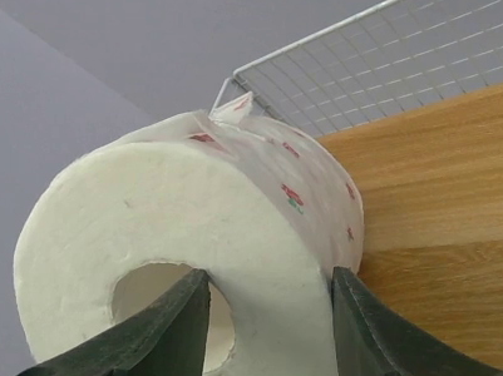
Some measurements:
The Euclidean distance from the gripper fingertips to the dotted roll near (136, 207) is 2 inches.
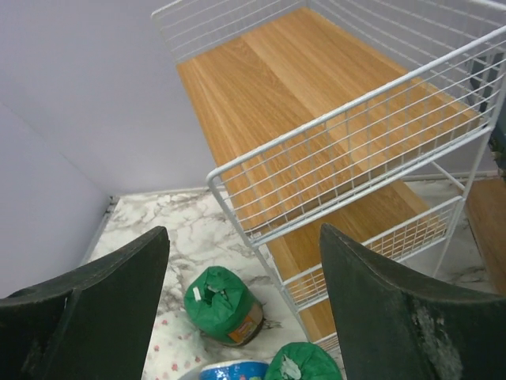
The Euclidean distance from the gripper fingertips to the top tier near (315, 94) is 8 inches.
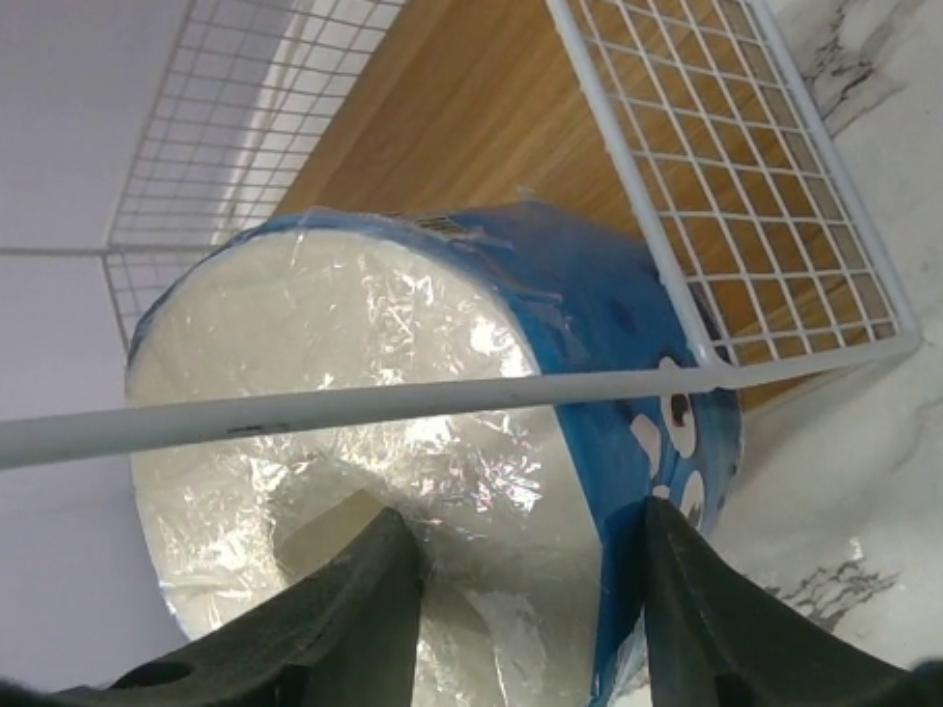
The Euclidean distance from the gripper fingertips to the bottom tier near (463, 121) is 7 inches.
